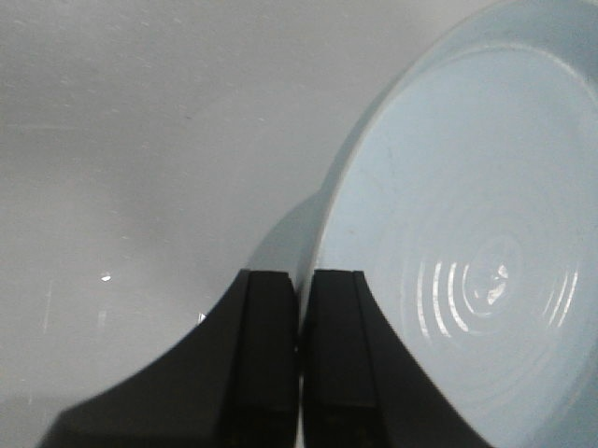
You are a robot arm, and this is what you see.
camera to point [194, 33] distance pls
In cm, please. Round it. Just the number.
19
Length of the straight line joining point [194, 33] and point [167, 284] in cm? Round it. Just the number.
11
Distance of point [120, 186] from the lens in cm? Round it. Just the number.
19
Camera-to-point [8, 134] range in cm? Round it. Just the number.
17
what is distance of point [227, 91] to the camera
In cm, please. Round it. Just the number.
20
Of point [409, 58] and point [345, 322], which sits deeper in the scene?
point [409, 58]
